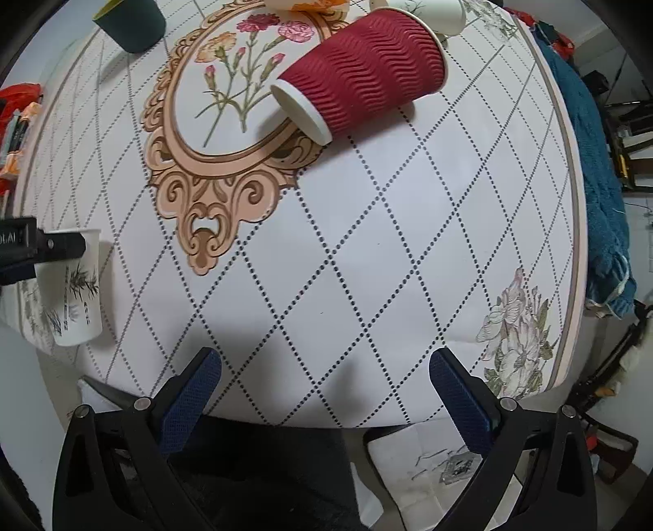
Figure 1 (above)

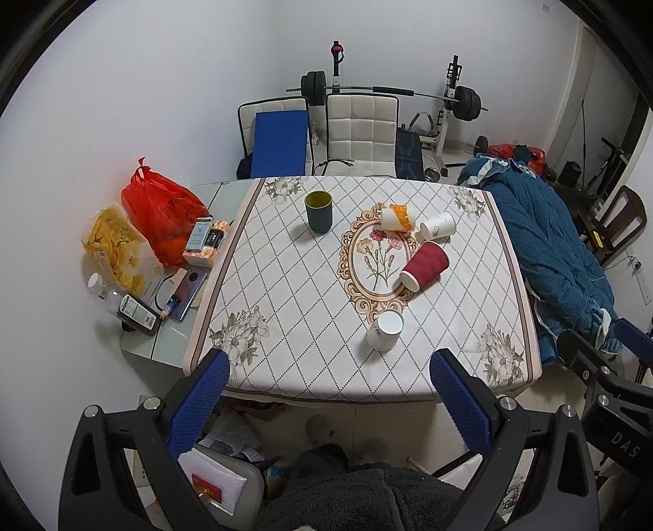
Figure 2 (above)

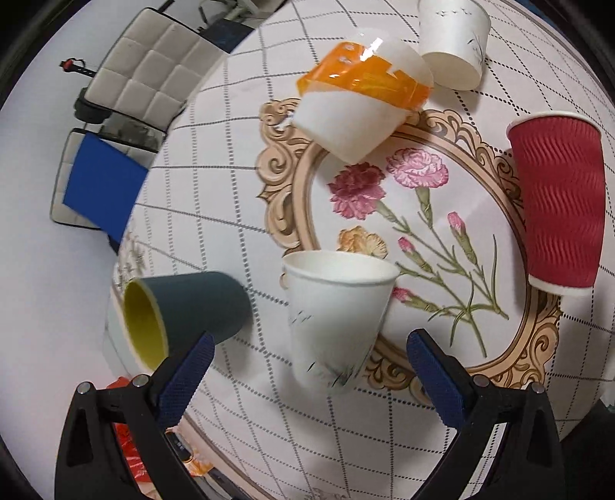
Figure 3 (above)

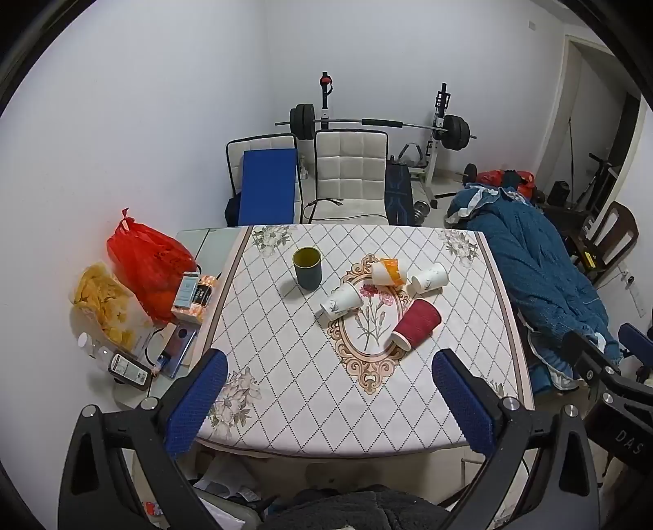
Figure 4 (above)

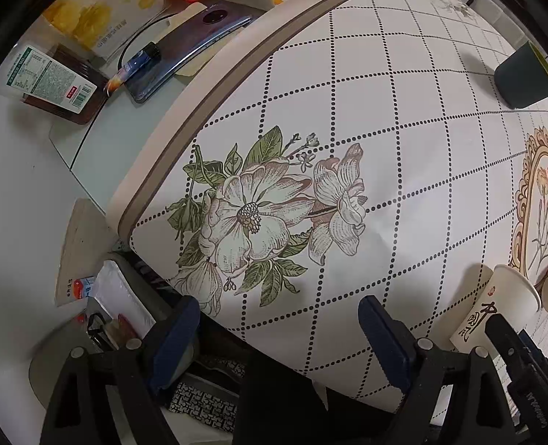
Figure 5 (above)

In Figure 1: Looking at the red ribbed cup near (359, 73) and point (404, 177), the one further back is point (404, 177).
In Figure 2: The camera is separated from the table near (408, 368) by 0.503 m.
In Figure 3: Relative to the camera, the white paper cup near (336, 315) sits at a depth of 0.124 m.
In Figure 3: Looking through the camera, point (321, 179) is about 0.191 m away.
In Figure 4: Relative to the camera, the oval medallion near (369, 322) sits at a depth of 0.632 m.
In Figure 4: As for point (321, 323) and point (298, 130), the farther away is point (298, 130).
